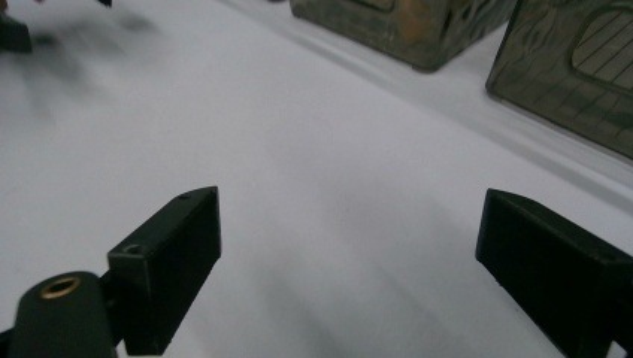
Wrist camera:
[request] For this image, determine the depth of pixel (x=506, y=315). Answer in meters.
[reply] approximately 0.12 m
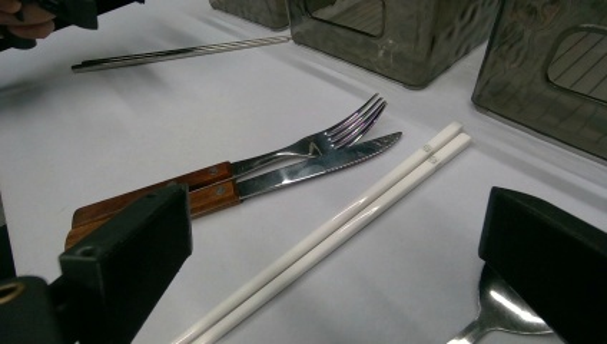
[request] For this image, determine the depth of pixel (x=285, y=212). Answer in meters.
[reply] approximately 0.17 m
